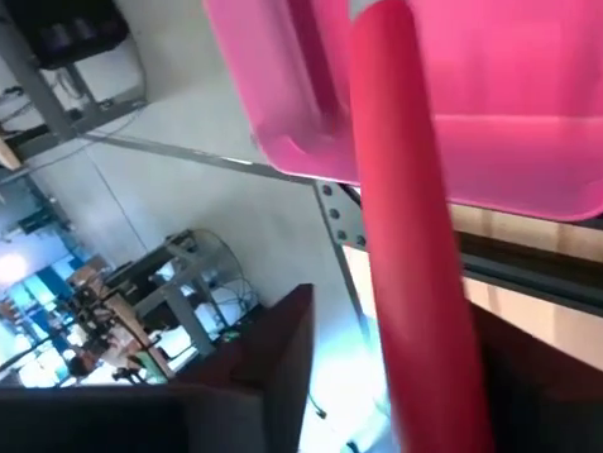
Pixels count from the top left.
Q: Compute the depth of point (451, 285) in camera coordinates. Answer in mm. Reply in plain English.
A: The estimated depth of point (451, 285) from the camera is 63 mm.
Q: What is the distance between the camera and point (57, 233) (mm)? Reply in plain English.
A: From where the picture was taken, point (57, 233) is about 5851 mm away.
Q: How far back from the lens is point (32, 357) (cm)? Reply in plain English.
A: Point (32, 357) lies at roughly 308.9 cm from the camera.
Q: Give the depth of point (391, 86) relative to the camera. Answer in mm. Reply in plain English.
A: In this image, the depth of point (391, 86) is roughly 68 mm.
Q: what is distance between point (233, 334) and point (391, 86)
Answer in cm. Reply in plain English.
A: Straight-line distance, point (233, 334) to point (391, 86): 330.2 cm.
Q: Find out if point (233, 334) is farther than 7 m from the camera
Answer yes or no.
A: No
